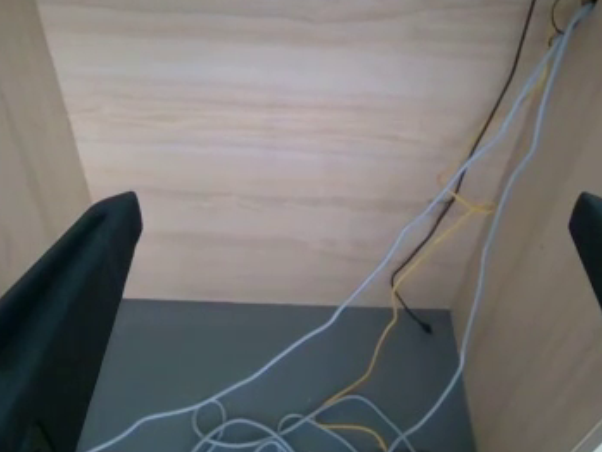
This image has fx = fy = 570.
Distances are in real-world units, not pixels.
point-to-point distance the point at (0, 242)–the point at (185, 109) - 13.8 inches
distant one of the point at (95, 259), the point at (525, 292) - The point at (525, 292)
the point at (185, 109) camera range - 37.5 inches
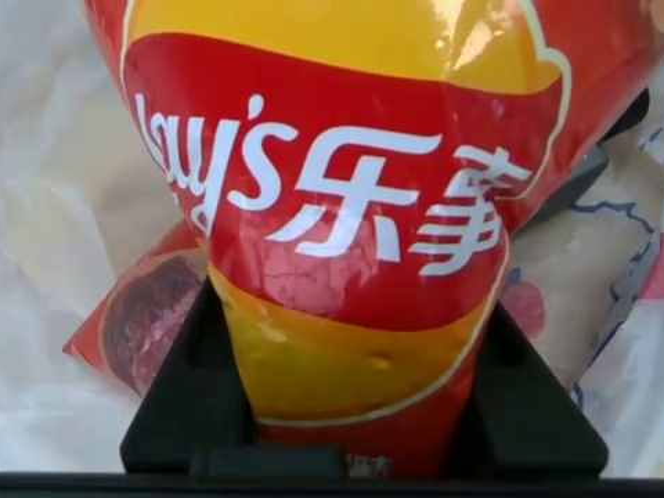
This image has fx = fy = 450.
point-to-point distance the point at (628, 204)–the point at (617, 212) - 0.2 inches
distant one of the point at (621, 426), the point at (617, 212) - The point at (617, 212)
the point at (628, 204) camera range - 8.1 inches
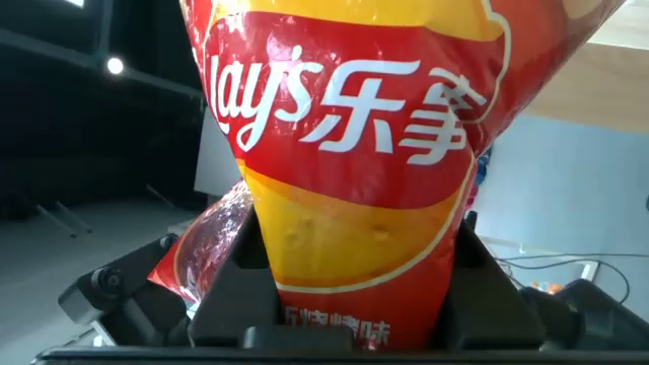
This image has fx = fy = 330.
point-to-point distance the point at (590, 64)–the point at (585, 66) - 0.5 inches
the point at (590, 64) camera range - 39.1 inches
